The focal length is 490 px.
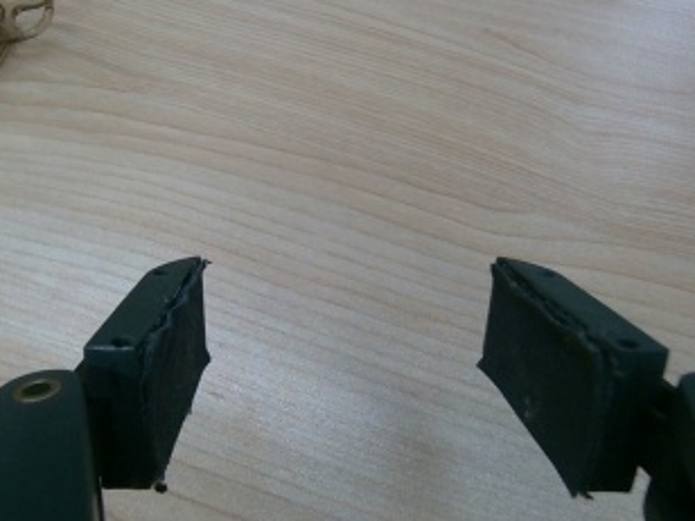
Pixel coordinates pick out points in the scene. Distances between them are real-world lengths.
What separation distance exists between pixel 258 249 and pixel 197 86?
0.275 ft

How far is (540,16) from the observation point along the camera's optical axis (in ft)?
0.77

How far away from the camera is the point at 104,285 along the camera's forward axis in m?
0.15

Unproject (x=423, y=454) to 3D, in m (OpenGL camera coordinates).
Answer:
(0.020, -0.052, -0.133)

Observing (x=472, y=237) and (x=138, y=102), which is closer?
(x=472, y=237)

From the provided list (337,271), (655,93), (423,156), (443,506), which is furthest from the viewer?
(655,93)

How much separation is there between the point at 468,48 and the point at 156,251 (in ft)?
0.52

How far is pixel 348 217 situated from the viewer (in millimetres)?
170

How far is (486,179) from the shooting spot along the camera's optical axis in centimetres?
18.3

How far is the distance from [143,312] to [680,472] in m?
0.08

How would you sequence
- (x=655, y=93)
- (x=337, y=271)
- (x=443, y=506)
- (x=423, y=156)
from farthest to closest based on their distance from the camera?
(x=655, y=93), (x=423, y=156), (x=337, y=271), (x=443, y=506)

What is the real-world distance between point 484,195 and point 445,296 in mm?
44

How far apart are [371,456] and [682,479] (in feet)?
0.26

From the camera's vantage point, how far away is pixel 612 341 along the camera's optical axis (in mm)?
72

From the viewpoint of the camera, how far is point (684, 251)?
172 millimetres

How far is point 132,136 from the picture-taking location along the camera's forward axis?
0.598ft

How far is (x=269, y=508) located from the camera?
0.405ft

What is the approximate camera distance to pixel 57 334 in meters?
0.14

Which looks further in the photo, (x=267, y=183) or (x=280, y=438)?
(x=267, y=183)

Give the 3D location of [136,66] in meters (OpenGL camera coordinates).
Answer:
(-0.090, 0.083, -0.202)

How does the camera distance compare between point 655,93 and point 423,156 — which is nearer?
point 423,156

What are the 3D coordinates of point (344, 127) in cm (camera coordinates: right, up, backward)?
(-0.2, 5.2, -19.1)

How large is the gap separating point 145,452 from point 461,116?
0.566 feet
